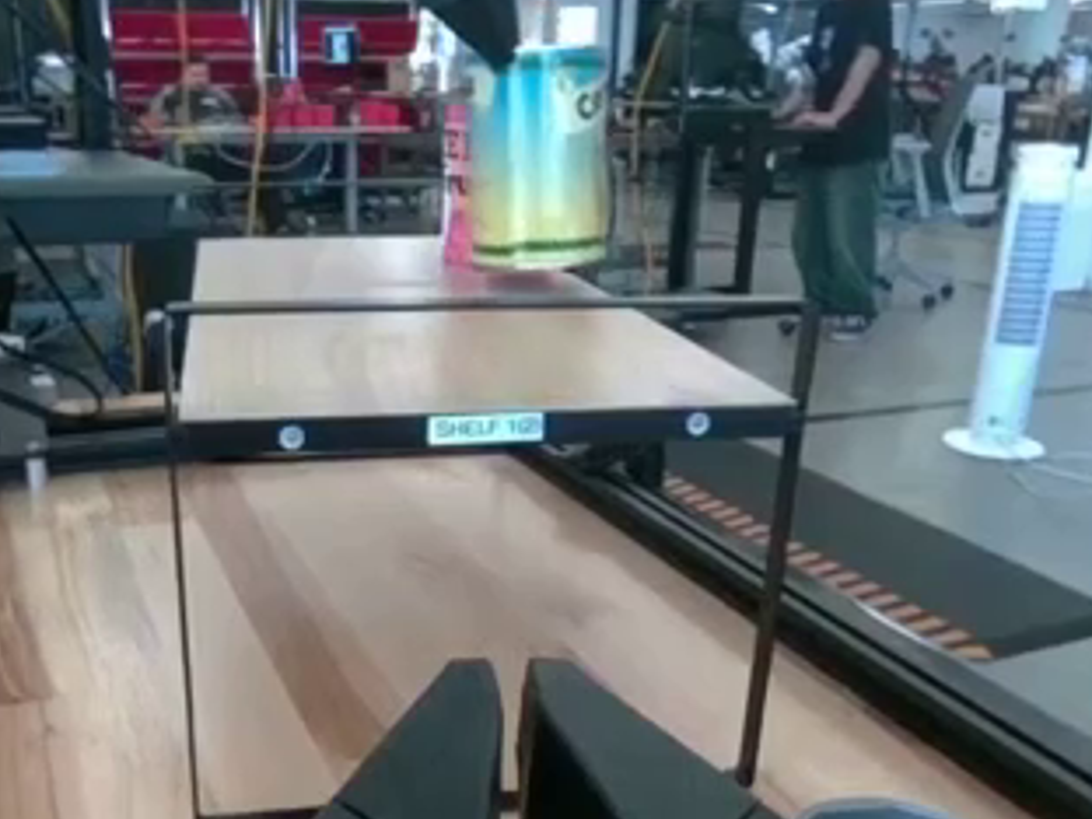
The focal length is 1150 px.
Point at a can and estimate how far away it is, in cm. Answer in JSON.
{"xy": [540, 96], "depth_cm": 51.3}
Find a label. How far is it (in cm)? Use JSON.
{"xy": [453, 428], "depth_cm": 35.0}
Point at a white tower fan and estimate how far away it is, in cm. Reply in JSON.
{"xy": [992, 439], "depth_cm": 322.3}
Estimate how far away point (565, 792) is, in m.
0.08
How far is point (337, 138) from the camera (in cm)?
393.3
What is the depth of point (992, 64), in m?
4.42
